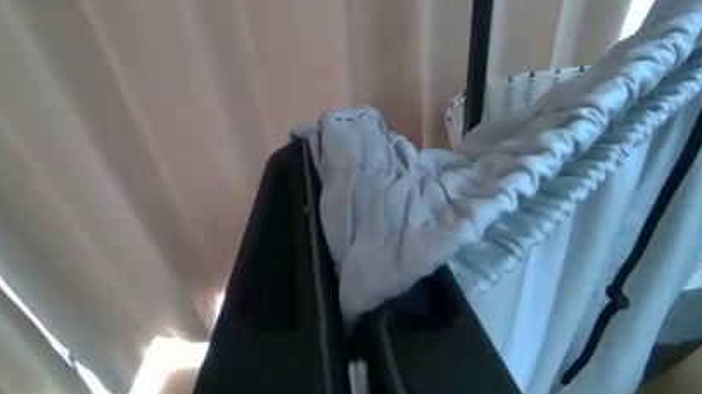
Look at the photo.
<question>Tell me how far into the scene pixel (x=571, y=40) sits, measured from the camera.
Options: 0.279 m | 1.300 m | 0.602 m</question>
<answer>1.300 m</answer>
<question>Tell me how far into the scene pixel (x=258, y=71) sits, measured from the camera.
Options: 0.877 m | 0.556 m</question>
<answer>0.877 m</answer>
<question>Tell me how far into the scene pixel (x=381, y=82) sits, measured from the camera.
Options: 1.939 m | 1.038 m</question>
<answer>1.038 m</answer>
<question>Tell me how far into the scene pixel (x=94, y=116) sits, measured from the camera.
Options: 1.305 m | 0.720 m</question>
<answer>0.720 m</answer>
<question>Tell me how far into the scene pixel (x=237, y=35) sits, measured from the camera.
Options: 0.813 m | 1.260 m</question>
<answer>0.813 m</answer>
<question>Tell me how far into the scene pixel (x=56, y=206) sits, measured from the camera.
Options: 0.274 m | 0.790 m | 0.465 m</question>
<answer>0.790 m</answer>
